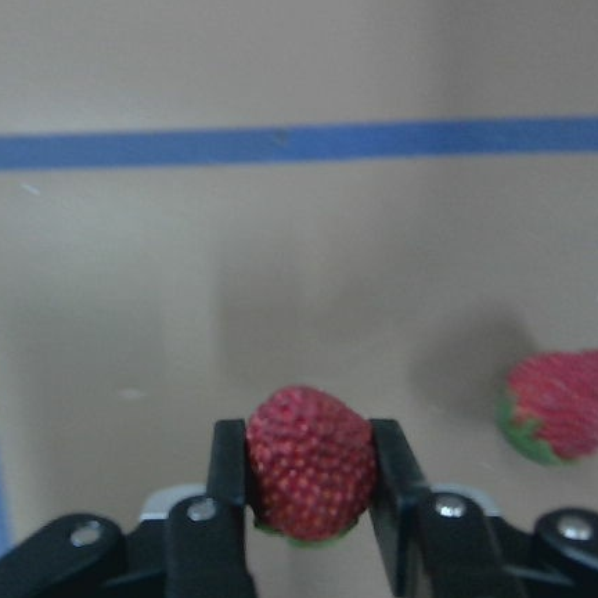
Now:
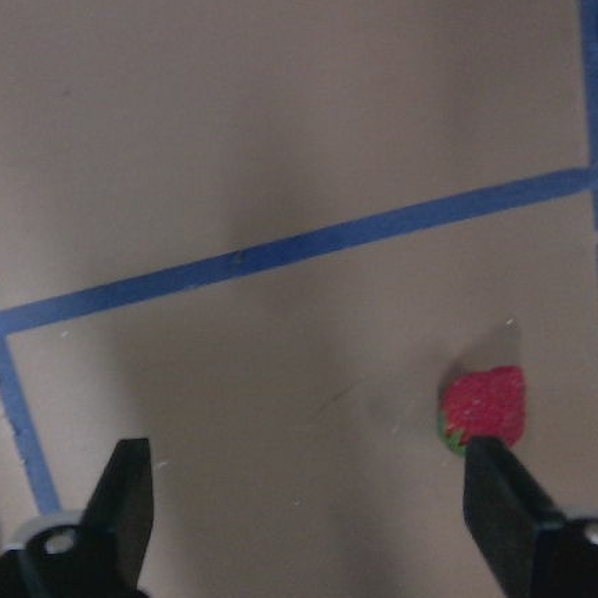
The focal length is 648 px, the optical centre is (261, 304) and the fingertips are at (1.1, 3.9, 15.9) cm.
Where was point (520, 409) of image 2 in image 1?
out of view
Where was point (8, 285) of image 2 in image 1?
out of view
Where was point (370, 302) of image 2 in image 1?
[438, 235]
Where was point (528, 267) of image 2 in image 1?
out of view
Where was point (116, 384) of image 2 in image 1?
[91, 273]
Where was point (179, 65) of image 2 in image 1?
out of view
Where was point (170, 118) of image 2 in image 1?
out of view
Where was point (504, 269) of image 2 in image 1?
out of view
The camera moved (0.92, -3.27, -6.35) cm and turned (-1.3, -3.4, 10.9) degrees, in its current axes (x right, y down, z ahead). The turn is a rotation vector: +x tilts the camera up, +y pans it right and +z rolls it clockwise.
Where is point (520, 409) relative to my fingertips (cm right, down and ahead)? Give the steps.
In image 1: out of view, so can't triangulate
Depth: about 23.6 cm
Right of the camera = (x - centre x) * depth / focal length = (520 - 261) * 23.6 / 648 = 9.4 cm
Down from the camera = (y - centre y) * depth / focal length = (409 - 304) * 23.6 / 648 = 3.8 cm
Offset = (right, down, depth) - fingertips = (9.4, 3.8, 23.6) - (1.1, 3.9, 15.9) = (8.3, -0.1, 7.7) cm
Would closing now pinch that exact spot? no
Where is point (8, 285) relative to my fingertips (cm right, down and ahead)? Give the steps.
In image 1: out of view, so can't triangulate
Depth: about 24.8 cm
Right of the camera = (x - centre x) * depth / focal length = (8 - 261) * 24.8 / 648 = -9.7 cm
Down from the camera = (y - centre y) * depth / focal length = (285 - 304) * 24.8 / 648 = -0.7 cm
Offset = (right, down, depth) - fingertips = (-9.7, -0.7, 24.8) - (1.1, 3.9, 15.9) = (-10.8, -4.6, 8.9) cm
Would closing now pinch that exact spot? no
